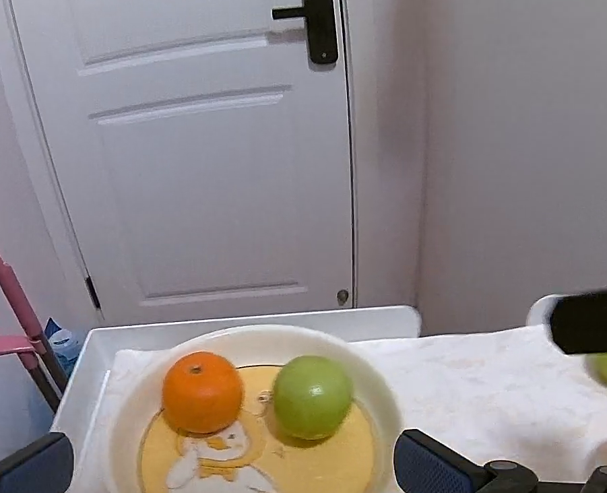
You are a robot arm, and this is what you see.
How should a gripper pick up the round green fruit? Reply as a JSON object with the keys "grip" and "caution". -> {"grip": "close the jaws gently around opposite sides of the fruit", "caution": "avoid squeezing hard, as it could bruise or roll away"}
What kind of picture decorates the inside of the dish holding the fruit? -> A white cartoon character on yellow
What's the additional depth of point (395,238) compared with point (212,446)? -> 106.2 centimetres, approximately.
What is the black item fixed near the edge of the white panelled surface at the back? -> A door handle
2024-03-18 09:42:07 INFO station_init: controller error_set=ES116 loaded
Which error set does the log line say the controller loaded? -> The controller loaded error set ES116.
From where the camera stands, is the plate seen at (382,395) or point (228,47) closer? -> That's the plate seen at (382,395).
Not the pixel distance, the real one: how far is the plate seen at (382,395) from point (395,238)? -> Estimated: 107.5 centimetres.
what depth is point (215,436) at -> 32.6 centimetres, roughly.
